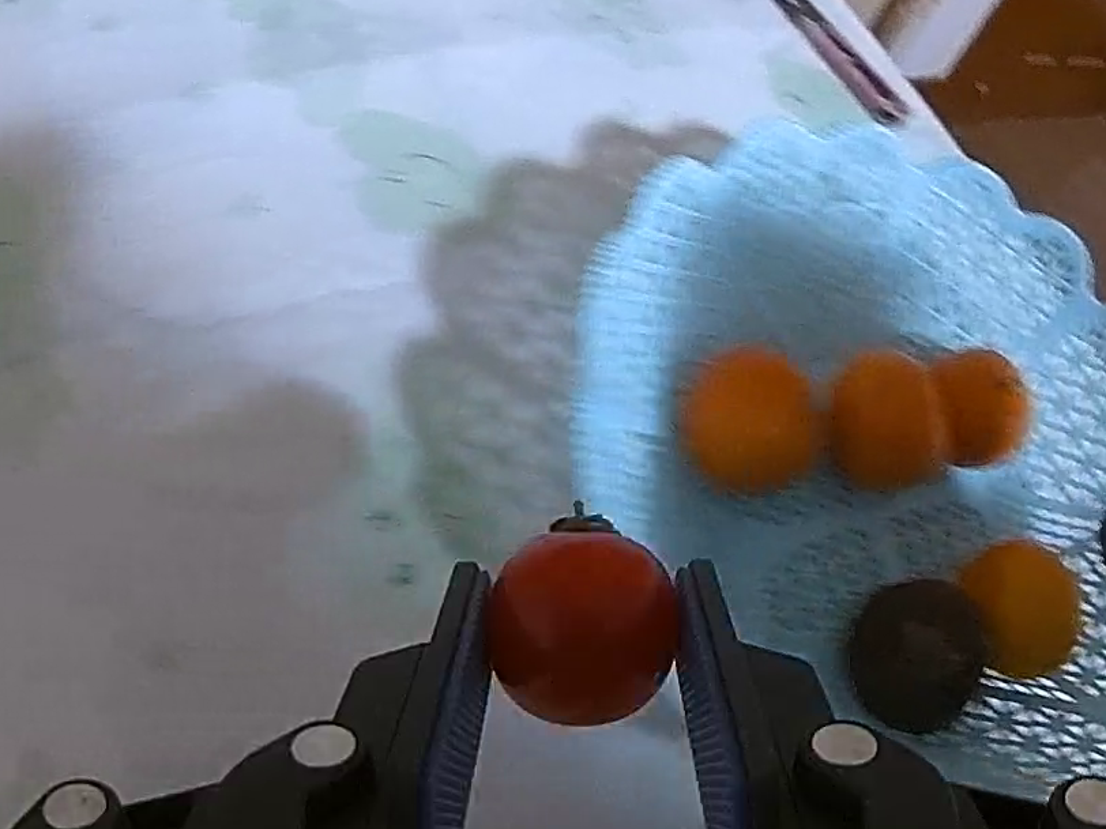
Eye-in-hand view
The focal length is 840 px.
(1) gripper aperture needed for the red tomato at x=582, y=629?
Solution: 2.9 centimetres
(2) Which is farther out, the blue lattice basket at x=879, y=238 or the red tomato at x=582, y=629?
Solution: The blue lattice basket
